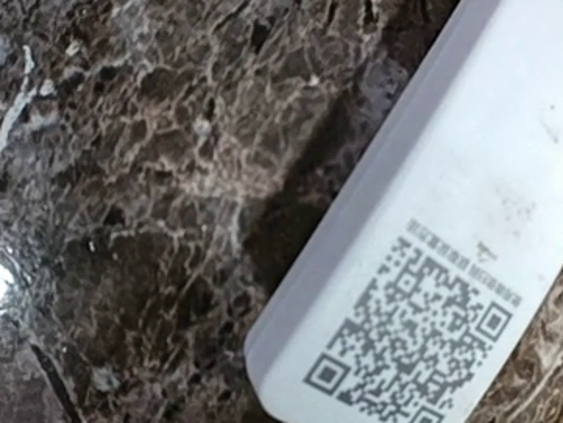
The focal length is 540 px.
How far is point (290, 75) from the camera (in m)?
0.090
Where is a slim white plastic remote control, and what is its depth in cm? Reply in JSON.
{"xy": [424, 273], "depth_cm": 7.5}
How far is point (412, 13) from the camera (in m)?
0.094
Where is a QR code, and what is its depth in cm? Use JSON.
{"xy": [421, 328], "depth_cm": 7.6}
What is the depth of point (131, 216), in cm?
8.6
